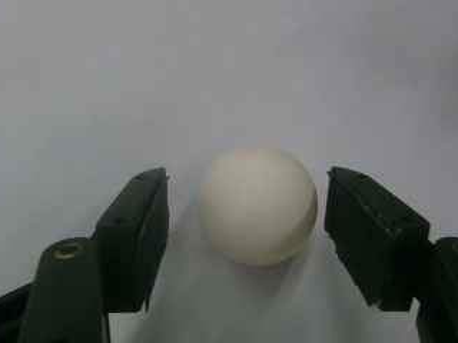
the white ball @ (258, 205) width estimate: 3.2 cm
